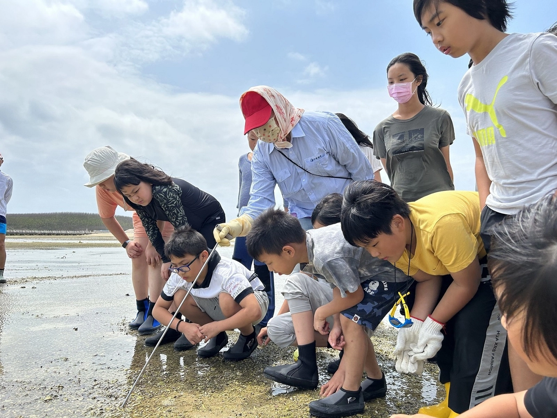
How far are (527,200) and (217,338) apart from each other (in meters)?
2.12

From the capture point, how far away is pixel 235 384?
2.43m

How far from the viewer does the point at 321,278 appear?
246cm

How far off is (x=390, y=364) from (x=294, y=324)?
2.40 ft

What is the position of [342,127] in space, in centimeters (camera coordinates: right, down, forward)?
(44, -56, 304)

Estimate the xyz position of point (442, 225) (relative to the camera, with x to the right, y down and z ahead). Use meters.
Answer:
(0.66, 0.07, 1.79)

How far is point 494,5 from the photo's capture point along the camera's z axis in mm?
1714

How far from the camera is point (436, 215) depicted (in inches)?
72.1

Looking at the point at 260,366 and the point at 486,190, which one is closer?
the point at 486,190

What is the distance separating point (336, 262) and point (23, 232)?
3611cm

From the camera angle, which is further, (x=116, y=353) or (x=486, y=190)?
(x=116, y=353)

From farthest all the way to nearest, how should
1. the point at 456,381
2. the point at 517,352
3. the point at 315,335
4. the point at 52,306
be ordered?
the point at 52,306, the point at 315,335, the point at 456,381, the point at 517,352

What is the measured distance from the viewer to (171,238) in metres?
3.08

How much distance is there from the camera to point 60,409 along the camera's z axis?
2.11 meters

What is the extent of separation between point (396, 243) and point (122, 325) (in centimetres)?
276

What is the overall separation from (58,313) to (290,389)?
277cm

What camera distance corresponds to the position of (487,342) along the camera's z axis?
5.81 ft

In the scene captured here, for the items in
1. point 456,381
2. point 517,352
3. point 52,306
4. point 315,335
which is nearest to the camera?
point 517,352

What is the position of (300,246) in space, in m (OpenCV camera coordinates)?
(0.12, 0.20, 2.43)

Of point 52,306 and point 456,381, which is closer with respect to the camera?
point 456,381

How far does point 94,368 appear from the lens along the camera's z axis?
8.82ft

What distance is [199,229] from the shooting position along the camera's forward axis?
140 inches

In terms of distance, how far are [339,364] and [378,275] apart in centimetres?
49
